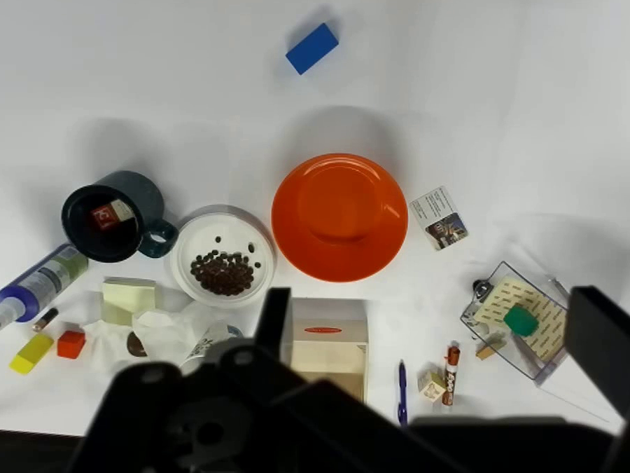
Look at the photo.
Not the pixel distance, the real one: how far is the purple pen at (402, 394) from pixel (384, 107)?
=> 45.0 cm.
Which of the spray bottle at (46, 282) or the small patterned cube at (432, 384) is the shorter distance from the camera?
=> The spray bottle.
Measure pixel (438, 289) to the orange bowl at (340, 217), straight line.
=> 18.2 cm.
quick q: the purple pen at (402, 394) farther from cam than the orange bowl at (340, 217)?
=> Yes.
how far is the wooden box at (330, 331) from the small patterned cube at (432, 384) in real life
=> 18.9 cm.
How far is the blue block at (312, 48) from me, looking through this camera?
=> 59.1 cm.
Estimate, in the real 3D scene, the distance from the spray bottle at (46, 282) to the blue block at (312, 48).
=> 44.3 cm.
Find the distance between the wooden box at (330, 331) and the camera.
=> 74.2 cm.
